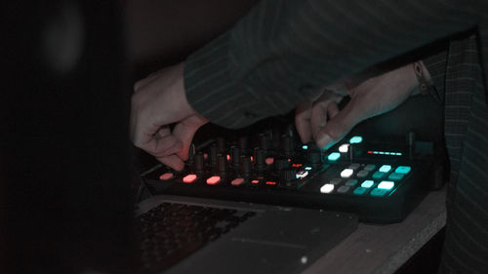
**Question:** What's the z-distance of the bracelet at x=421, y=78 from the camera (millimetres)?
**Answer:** roughly 1211 mm

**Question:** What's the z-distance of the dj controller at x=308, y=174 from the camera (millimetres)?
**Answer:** roughly 1135 mm

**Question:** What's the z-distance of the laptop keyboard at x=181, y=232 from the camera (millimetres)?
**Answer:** roughly 991 mm

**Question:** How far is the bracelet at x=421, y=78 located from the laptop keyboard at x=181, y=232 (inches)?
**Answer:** roughly 16.9 in

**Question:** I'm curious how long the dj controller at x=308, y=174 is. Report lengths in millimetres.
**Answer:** roughly 378 mm

